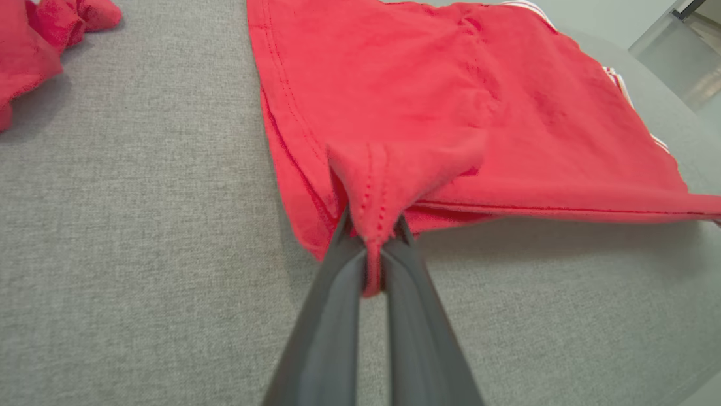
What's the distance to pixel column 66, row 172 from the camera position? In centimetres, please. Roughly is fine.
15cm
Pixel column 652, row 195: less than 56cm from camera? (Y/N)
Y
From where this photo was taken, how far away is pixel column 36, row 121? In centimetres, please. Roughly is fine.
15cm
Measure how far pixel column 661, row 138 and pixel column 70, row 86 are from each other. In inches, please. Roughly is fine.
22in
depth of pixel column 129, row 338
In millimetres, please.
130mm
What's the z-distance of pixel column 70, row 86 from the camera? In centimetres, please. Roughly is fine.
17cm
